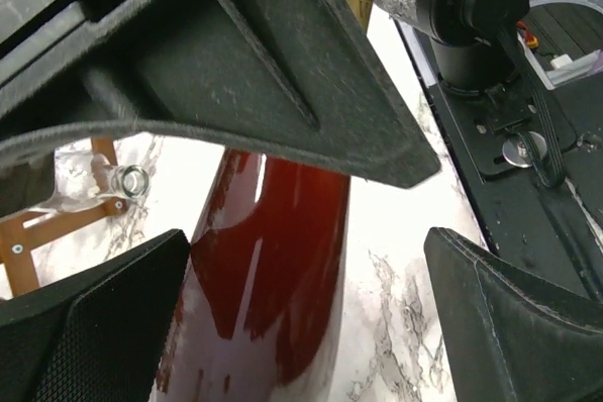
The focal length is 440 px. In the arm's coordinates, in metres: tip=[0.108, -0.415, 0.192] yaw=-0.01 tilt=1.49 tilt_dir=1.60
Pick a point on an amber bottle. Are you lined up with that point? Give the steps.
Amber bottle: at (246, 363)
Going straight down, the gripper lands at: (305, 239)
Gap right in the image ≈ -0.023 m
Gap up in the image ≈ -0.037 m
Image right, in the arm's axes = (cos(yaw), sin(yaw)) = (cos(-0.01), sin(-0.01)) = (1.000, -0.010)
Image up, in the arm's axes = (-sin(yaw), cos(yaw)) = (0.010, 1.000)
Move = gap right × image right + gap up × image up = -0.023 × (1.000, -0.010) + (-0.037) × (0.010, 1.000) = (-0.023, -0.037) m
Target = tip + move = (0.108, -0.415) + (-0.023, -0.037) = (0.085, -0.452) m
Length of the move = √((-0.023)² + (-0.037)²) = 0.044 m
Lined up (within 0.02 m)? 0.044 ≥ 0.02, so no
